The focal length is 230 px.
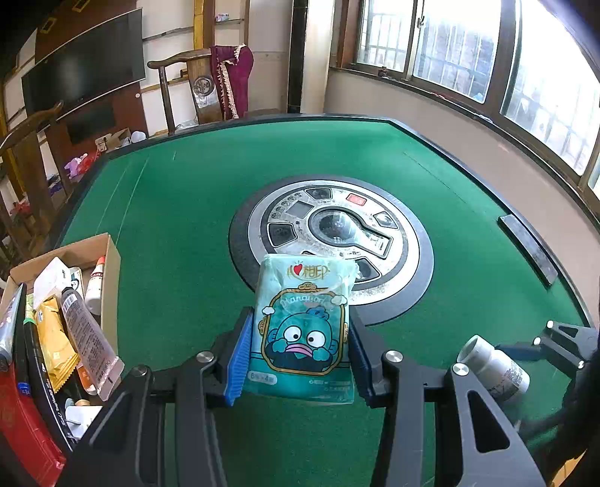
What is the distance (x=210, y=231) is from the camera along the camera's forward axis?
0.802 feet

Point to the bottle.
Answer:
(491, 365)

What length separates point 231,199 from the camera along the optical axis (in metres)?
0.28

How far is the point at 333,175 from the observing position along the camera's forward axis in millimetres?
327

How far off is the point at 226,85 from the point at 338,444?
1.21 metres

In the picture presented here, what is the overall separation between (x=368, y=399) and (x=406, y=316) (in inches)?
5.70

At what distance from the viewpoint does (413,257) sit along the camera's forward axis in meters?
0.23

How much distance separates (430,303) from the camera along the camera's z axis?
20.0 centimetres

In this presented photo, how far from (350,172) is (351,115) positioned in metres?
0.37

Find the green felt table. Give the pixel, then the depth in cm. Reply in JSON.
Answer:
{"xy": [188, 210], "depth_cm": 26.5}

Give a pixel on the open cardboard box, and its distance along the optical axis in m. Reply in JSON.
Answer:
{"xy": [113, 262], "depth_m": 0.176}

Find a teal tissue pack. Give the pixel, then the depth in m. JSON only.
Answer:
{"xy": [304, 300], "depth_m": 0.109}

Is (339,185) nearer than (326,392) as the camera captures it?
No

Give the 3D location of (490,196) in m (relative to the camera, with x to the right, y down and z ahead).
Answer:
(0.421, -0.122, 0.368)

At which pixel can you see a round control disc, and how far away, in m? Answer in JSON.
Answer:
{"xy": [338, 225], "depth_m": 0.255}

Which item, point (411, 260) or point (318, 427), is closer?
point (318, 427)

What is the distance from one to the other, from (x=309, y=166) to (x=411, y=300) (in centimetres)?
25.7

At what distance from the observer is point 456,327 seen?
185mm

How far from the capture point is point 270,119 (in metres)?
0.49

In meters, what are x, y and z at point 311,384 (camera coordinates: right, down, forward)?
(0.005, 0.059, 0.090)

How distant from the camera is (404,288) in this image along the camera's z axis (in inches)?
8.14

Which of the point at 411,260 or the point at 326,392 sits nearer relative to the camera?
the point at 326,392
